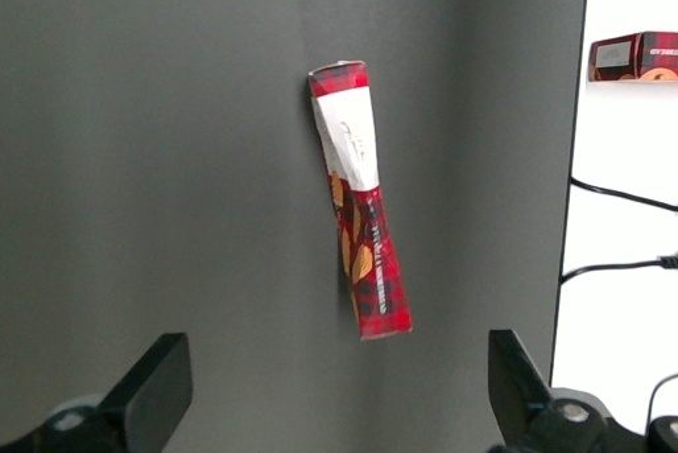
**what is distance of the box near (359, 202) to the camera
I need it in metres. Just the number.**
0.38

